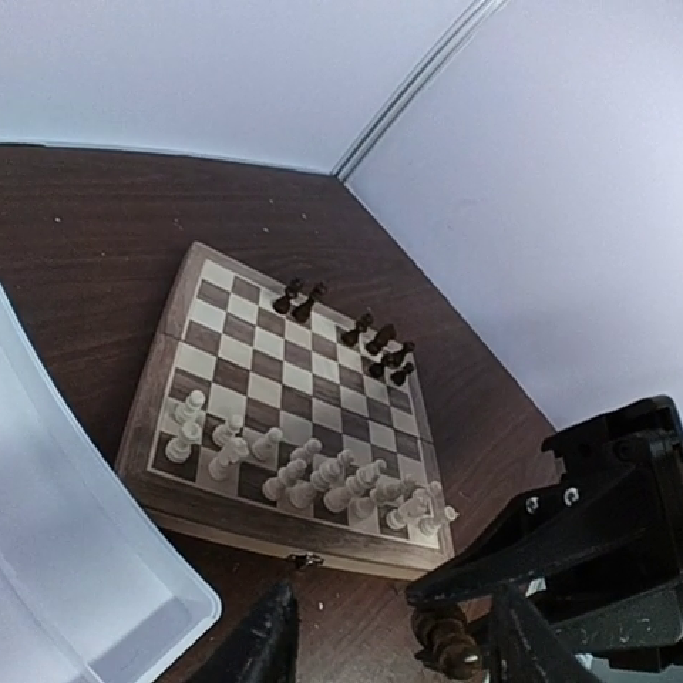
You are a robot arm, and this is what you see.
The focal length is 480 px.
- In image terms, is the square wooden chessboard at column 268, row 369 left of the end effector?
[1] No [2] Yes
- [2]
- In image terms, is the white tray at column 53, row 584 left of the end effector?
[1] Yes [2] No
- [1]
- How far forward must the end effector still travel before its fingertips come level with the square wooden chessboard?
[1] 29.8 cm [2] 17.9 cm
- [1]
- Estimate the distance between the camera and the white tray.
[1] 14.1 cm [2] 20.1 cm
- [2]
